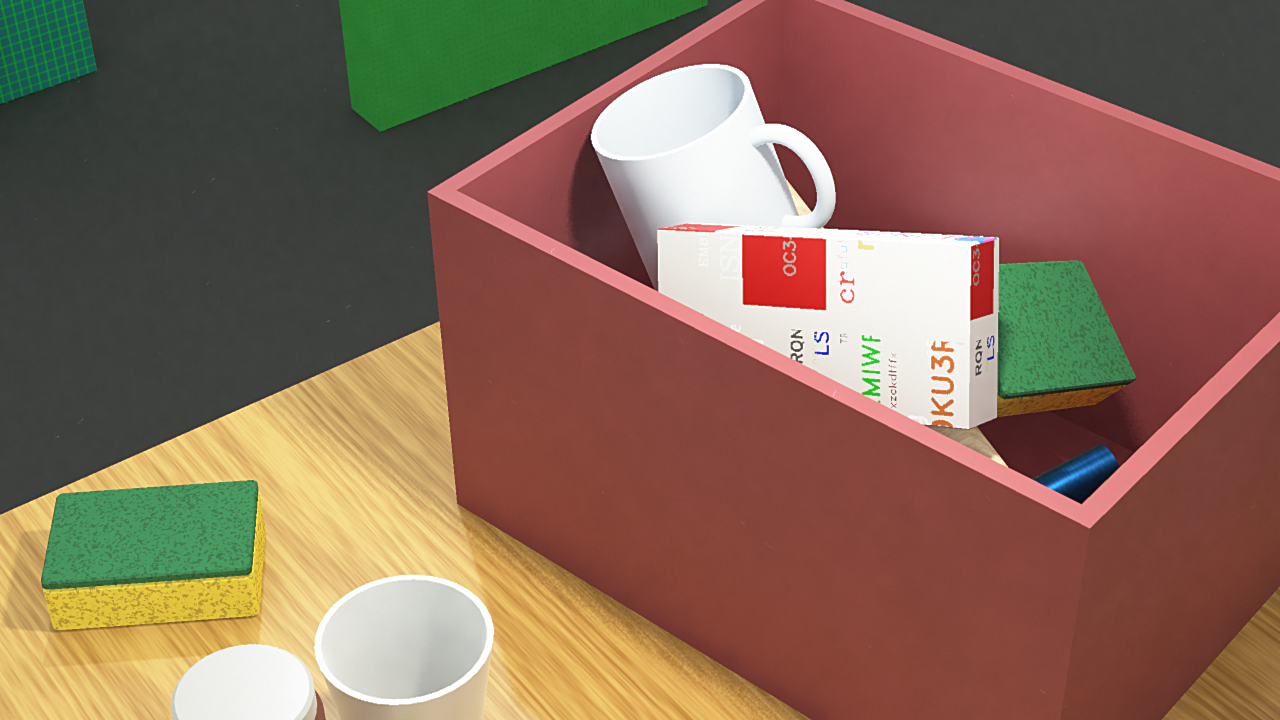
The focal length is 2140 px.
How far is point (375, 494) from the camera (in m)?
1.260
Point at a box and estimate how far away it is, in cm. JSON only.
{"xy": [854, 308], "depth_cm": 105.6}
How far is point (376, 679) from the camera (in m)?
1.102
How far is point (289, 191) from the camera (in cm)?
296.2
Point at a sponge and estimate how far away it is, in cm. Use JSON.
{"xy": [155, 555], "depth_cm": 116.8}
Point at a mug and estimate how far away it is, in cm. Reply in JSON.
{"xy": [706, 167], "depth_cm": 112.2}
